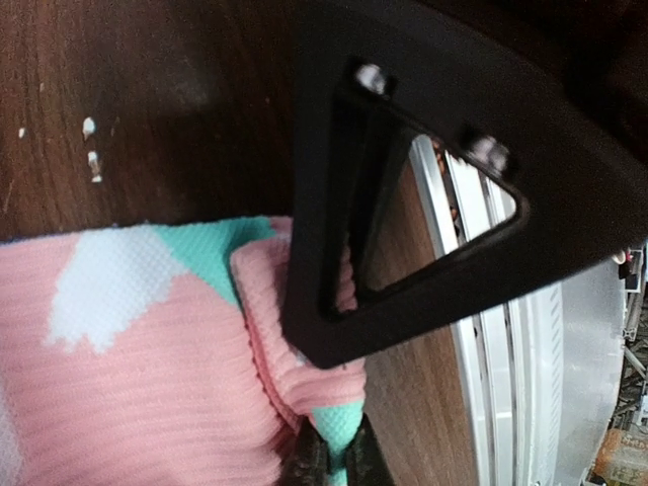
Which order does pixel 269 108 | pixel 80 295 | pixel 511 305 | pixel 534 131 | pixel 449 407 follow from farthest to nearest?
1. pixel 511 305
2. pixel 449 407
3. pixel 269 108
4. pixel 80 295
5. pixel 534 131

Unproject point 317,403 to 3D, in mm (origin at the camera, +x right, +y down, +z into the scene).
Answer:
(-4, 37, 79)

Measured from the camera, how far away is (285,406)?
8.6cm

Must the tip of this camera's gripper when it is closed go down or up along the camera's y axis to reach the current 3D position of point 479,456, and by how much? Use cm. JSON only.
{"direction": "down", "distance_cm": 6.6}

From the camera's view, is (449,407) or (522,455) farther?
(522,455)

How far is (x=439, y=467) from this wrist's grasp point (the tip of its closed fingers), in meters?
0.089

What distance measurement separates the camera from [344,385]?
0.266 ft

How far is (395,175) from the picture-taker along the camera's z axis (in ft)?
0.296

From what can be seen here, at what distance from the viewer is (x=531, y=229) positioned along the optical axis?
0.132 feet

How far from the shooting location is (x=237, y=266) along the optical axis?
0.081m

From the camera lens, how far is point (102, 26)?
0.062 meters

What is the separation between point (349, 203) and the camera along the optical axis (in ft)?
0.220

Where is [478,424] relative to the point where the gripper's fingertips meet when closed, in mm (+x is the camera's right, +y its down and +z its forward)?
(78, 41, 66)

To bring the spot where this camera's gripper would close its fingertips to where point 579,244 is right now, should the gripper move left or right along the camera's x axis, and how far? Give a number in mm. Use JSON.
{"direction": "right", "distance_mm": 31}

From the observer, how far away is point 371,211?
0.088 meters

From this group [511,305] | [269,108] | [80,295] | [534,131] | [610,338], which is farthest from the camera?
[610,338]

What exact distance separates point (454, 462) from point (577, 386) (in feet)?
0.745

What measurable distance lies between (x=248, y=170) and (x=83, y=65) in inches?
2.16

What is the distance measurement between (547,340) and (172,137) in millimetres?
245

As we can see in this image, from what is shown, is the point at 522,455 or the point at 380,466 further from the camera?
the point at 522,455

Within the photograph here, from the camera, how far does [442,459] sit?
0.142m

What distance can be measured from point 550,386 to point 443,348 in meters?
0.157

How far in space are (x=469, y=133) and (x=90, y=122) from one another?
0.082 meters

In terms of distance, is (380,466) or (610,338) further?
(610,338)

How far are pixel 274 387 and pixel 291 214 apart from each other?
48 mm

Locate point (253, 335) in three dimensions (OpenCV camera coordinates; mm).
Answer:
(-20, 21, 83)

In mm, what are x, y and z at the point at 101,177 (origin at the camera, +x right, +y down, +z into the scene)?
(-55, -18, 67)
